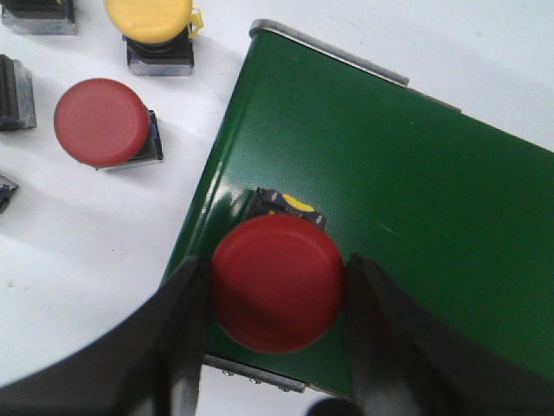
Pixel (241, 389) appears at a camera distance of 10.4 in.
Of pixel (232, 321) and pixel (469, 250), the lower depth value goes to pixel (232, 321).
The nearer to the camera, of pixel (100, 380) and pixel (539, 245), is pixel (100, 380).
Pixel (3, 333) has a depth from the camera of 9.5 in.
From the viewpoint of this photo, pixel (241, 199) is 7.8 in away.
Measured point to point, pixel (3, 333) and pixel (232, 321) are 7.5 in apart.
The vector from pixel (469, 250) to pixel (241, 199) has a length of 4.7 in.
